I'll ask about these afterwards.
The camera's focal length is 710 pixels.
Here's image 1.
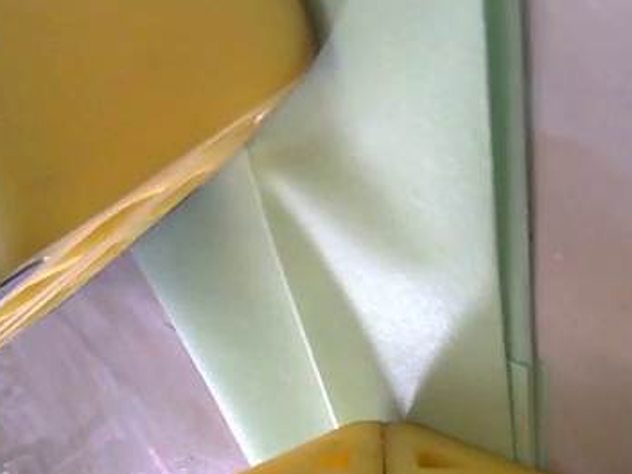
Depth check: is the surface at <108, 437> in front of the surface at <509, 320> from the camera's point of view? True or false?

False.

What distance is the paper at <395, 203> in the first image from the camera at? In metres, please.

0.080 metres.

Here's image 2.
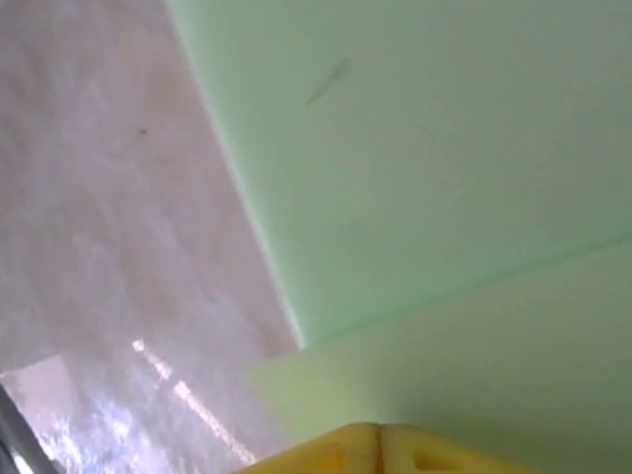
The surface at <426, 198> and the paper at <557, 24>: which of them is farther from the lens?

The surface at <426, 198>.

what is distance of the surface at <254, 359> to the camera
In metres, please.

0.153 metres.

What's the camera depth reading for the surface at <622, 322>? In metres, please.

0.089 metres.

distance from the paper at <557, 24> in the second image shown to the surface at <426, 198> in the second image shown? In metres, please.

0.033 metres.

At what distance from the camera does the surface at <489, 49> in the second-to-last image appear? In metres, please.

0.063 metres.

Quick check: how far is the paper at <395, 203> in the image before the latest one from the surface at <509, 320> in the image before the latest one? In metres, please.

0.018 metres.

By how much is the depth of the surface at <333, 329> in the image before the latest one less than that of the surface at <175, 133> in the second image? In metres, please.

0.057 metres.

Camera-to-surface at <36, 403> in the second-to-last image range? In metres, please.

0.244 metres.

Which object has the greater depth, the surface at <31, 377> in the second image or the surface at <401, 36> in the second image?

The surface at <31, 377> in the second image.

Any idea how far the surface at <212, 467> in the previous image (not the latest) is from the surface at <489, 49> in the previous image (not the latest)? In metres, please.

0.111 metres.

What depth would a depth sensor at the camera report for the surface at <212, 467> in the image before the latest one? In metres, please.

0.147 metres.

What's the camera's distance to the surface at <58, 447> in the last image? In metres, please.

0.254 metres.

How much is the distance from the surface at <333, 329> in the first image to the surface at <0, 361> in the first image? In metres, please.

0.208 metres.

